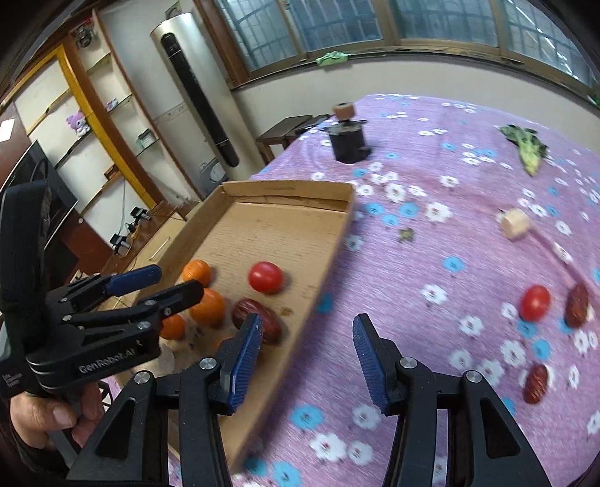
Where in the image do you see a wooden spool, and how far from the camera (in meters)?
(344, 111), 0.302 meters

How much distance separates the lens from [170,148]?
5.221 ft

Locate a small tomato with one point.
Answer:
(535, 302)

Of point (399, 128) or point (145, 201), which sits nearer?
point (399, 128)

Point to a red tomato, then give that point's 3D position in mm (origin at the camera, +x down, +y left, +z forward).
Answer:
(265, 277), at (30, 31, 206)

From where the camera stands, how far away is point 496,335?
12.5cm

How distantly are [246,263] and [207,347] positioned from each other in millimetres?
102

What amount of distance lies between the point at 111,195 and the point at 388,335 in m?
2.12

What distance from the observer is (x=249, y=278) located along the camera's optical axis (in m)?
0.21

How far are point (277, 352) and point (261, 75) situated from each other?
6.708 ft

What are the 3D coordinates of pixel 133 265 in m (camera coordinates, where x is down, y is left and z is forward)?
(0.138, 1.202, 1.360)

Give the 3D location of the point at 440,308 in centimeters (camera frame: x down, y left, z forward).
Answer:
(5.2, -11.5, 16.1)

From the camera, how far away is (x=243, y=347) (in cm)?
8.6

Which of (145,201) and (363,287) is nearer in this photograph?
(363,287)

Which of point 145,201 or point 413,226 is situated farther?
point 145,201

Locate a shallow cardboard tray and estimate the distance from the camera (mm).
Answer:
(291,191), 286 mm

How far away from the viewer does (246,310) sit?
18.5 centimetres

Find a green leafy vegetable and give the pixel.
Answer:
[527, 149]

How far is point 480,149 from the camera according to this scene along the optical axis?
0.28m

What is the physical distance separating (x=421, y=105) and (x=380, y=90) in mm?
829

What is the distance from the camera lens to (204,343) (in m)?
0.20

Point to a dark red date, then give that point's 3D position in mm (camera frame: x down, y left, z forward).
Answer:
(270,326), at (66, 24, 179)

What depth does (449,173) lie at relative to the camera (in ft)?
0.86
